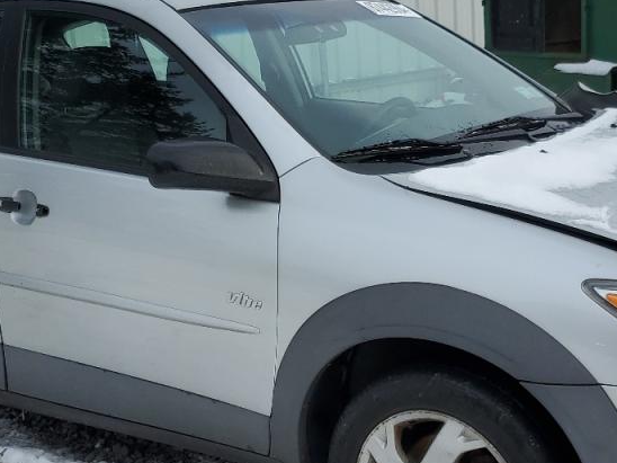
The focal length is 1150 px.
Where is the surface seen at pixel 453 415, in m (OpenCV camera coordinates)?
(0.36, 0.46, 2.84)

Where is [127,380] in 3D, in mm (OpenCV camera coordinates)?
(-554, 457, 3536)

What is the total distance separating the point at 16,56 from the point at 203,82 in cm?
80

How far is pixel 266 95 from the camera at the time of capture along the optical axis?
11.0 feet

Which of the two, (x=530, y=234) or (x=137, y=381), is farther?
(x=137, y=381)

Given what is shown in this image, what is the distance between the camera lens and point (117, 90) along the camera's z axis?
361 cm

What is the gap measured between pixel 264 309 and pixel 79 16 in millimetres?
1235

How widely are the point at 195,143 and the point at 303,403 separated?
30.0 inches

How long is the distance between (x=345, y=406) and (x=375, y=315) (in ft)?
1.29

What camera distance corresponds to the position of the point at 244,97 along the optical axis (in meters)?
3.32

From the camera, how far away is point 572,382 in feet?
8.69

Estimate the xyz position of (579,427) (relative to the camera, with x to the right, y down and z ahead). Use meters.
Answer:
(0.63, 0.46, 2.65)

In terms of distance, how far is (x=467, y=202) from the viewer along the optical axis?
9.53 feet

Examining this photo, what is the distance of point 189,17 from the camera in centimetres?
357

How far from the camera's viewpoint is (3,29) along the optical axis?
153 inches

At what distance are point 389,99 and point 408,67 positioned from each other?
0.38m

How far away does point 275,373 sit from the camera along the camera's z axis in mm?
3167

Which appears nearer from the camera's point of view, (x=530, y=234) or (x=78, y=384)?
(x=530, y=234)

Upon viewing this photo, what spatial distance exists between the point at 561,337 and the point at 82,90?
1796mm

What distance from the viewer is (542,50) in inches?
352

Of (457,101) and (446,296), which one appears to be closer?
(446,296)
